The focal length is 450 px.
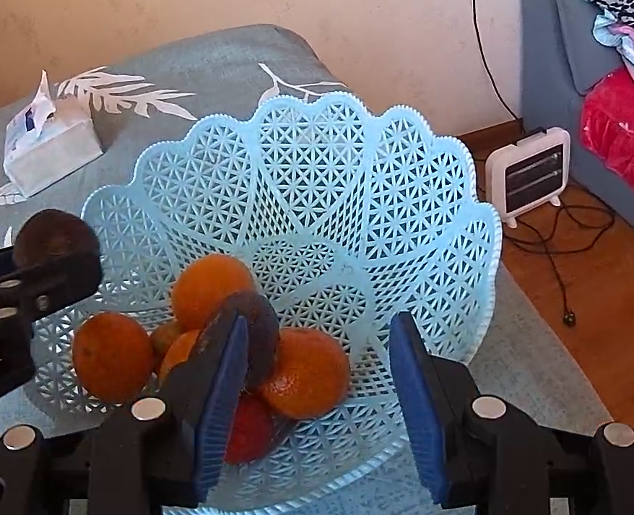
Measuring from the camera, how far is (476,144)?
1.496 meters

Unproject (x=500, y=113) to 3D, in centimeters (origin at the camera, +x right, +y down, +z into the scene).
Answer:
(67.0, -51.1, 146.0)

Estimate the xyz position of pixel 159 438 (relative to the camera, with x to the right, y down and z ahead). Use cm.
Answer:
(-2.9, 3.4, 7.4)

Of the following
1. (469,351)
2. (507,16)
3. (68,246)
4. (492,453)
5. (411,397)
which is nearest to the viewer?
(492,453)

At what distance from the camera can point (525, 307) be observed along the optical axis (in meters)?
0.192

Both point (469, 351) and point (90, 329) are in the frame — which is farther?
point (90, 329)

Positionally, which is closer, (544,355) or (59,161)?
(544,355)

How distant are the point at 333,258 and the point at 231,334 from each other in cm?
12.5

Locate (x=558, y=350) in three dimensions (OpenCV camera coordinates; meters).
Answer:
(0.105, 0.043, 0.172)

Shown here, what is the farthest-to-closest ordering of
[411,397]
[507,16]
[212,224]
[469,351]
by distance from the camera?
[507,16]
[212,224]
[469,351]
[411,397]

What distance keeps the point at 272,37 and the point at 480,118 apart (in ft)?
3.866

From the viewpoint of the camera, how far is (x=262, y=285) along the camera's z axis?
0.749ft

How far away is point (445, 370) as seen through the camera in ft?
0.312

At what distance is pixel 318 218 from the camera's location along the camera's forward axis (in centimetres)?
24.6

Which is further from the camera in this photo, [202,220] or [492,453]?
[202,220]

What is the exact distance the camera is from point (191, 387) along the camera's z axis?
8.8 cm

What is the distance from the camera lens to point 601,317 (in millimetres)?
965

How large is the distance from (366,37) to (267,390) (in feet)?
4.050

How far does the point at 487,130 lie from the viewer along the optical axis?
1.488 m

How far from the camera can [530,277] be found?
43.48 inches

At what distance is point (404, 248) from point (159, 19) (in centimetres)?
108.4

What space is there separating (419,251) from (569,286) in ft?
3.500

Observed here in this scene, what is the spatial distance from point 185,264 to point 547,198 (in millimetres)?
1290
